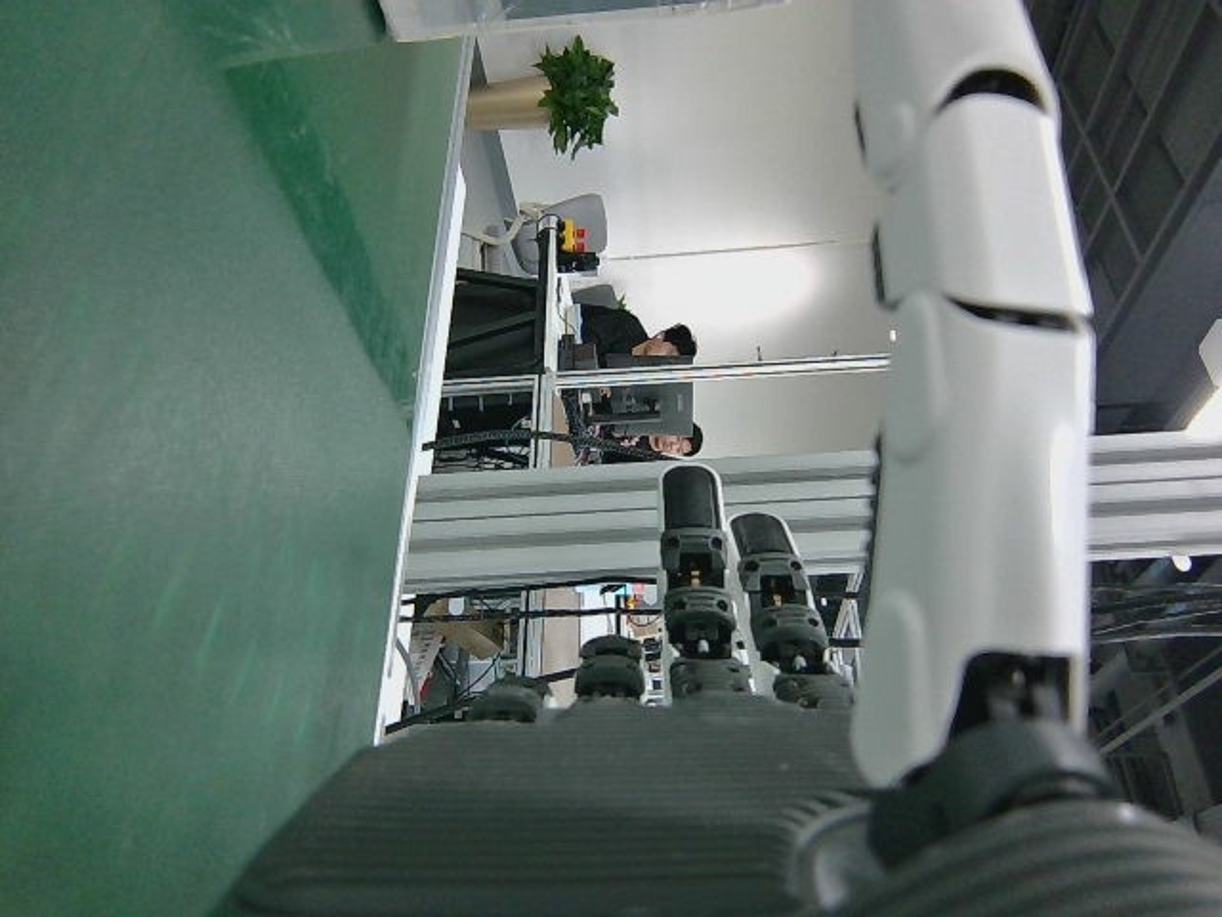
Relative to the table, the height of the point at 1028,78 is 12.5 centimetres.
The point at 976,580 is 11.4 centimetres above the table.
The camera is 8.4 centimetres above the table.
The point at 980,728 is 11.3 centimetres above the table.
